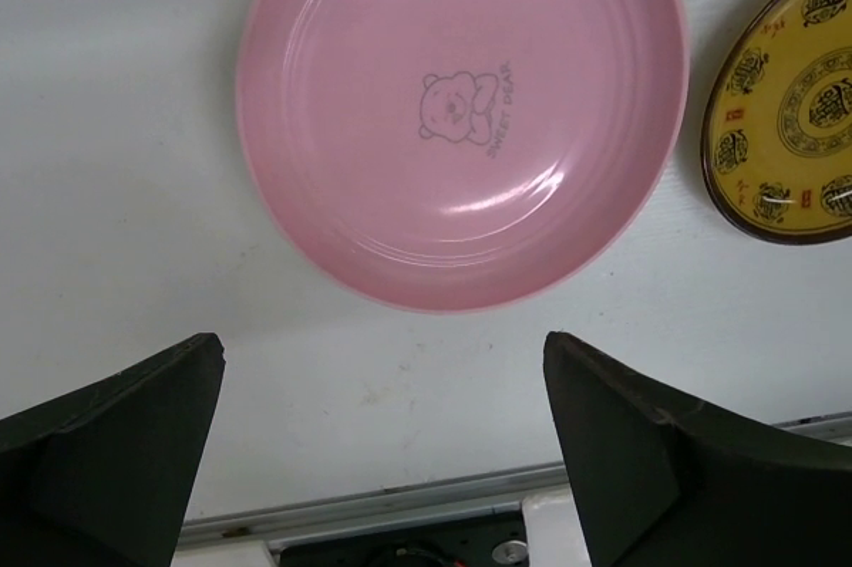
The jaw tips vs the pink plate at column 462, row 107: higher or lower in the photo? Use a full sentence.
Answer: The jaw tips are lower in the photo.
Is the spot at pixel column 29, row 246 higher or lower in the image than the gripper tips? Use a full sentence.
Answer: The spot at pixel column 29, row 246 is higher in the image.
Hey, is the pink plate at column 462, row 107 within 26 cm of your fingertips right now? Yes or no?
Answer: Yes
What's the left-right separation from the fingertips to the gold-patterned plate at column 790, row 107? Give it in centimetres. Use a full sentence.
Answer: Lining my fingers up with the gold-patterned plate at column 790, row 107 takes a sideways move of 20.3 cm to the right.
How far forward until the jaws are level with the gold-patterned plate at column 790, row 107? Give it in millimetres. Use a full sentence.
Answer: The forward distance from the fingertips along the gripper's pointing direction to the gold-patterned plate at column 790, row 107 is 161 mm.
